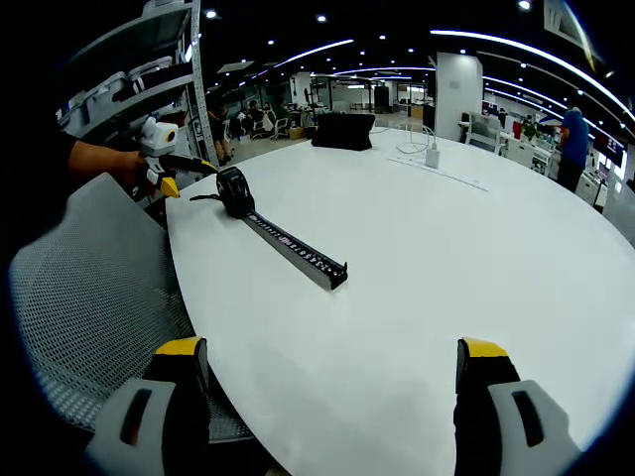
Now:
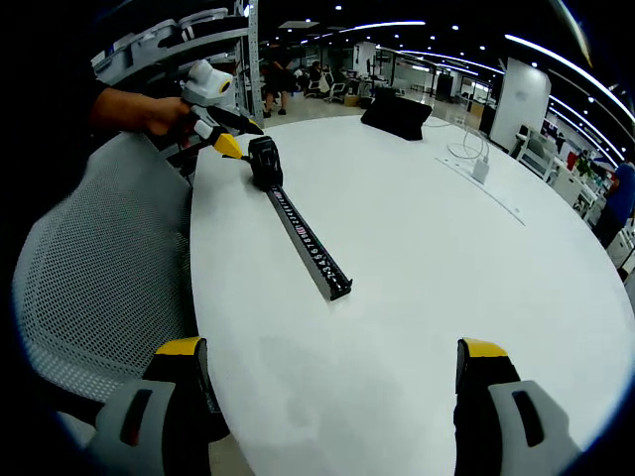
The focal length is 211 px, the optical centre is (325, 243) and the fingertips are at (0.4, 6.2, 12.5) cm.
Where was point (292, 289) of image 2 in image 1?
[289, 290]
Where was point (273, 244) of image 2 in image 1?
[259, 258]
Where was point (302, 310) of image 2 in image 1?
[305, 306]
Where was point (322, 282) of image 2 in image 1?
[318, 275]
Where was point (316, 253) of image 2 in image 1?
[304, 254]
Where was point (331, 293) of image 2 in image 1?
[331, 281]
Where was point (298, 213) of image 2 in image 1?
[277, 227]
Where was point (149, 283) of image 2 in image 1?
[142, 319]
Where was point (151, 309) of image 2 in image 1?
[149, 346]
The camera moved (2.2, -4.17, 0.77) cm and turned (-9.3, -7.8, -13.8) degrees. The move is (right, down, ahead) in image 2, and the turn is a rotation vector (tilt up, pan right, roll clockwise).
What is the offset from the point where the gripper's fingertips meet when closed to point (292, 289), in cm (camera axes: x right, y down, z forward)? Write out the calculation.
Same point in image 1: (289, 290)
Lens distortion: small
Without the rotation = (289, 290) rotated by (9.3, 7.8, 13.8) degrees = (313, 249)
Shift in y = 249 - 289 = -40 px
Pixels from centre = 249 - 243 = 6 px
Depth = (focal length * move down - pixels from centre * move ahead) / shift = (211 * (-4.17) - 6 * 0.77) / (-40) = (-879.87 - 4.62) / (-40) = -884.49 / (-40) = 22.1 cm
Right of the camera: about -3.6 cm
Down from the camera: about 4.9 cm
Offset = (right, down, depth) - fingertips = (-3.6, 4.9, 22.1) - (0.4, 6.2, 12.5) = (-4.0, -1.3, 9.6) cm
Is that point where the fingertips would close? no
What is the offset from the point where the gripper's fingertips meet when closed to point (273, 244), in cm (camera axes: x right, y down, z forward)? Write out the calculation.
Same point in image 1: (259, 258)
Lens distortion: small
Without the rotation = (259, 258) rotated by (9.3, 7.8, 13.8) degrees = (291, 212)
Shift in y = 212 - 244 = -32 px
Pixels from centre = 212 - 243 = -31 px
Depth = (focal length * move down - pixels from centre * move ahead) / shift = (211 * (-4.17) - (-31) * 0.77) / (-32) = (-879.87 - (-23.87)) / (-32) = -856 / (-32) = 26.8 cm
Right of the camera: about -6.8 cm
Down from the camera: about 0.1 cm
Offset = (right, down, depth) - fingertips = (-6.8, 0.1, 26.8) - (0.4, 6.2, 12.5) = (-7.2, -6.1, 14.3) cm
Is that point where the fingertips would close? no
